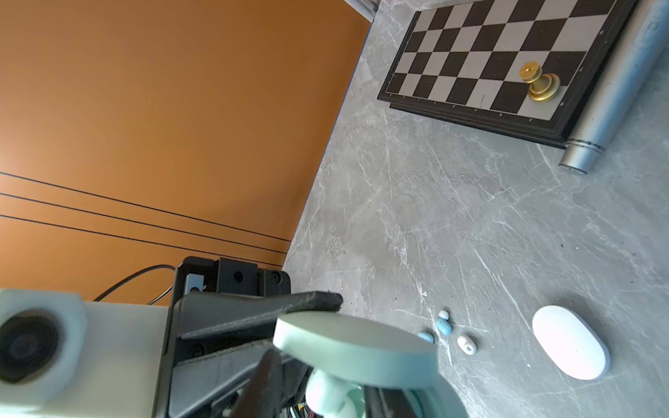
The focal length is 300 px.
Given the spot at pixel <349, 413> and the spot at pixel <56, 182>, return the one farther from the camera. the spot at pixel <56, 182>
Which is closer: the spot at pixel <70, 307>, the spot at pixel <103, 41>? the spot at pixel <70, 307>
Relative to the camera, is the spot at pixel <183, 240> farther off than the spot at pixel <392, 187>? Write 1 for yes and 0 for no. 1
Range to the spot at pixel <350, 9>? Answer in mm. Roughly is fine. 732 mm
